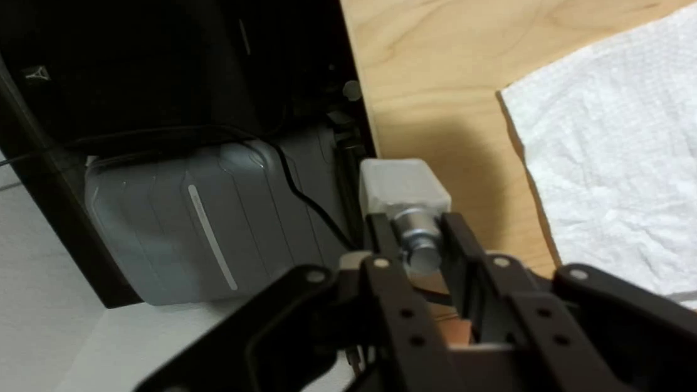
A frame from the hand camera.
Depth to point (677, 98), please.
[A] 21.2 cm [B] 10.1 cm

[A]

From where the camera is, is point (624, 96) the more distant one compared to point (232, 211)?
[A] No [B] Yes

[A]

Estimate how far from the lens point (66, 55) is.
[A] 72.3 cm [B] 38.7 cm [C] 134.9 cm

[A]

From this vantage point, how far off is point (409, 121)?
[A] 21.6 cm [B] 10.1 cm [C] 45.9 cm

[A]

How far is point (624, 96) from point (66, 55)?
[A] 112.5 cm [B] 228.1 cm [C] 160.2 cm [D] 79.0 cm

[D]

Estimate how far from the lens point (574, 219) is.
[A] 97.5 cm [B] 24.0 cm [C] 48.4 cm

[B]

I want to know how far point (232, 211) is from point (409, 121).
[A] 135.5 cm [B] 70.0 cm [C] 262.2 cm [D] 36.2 cm

[B]

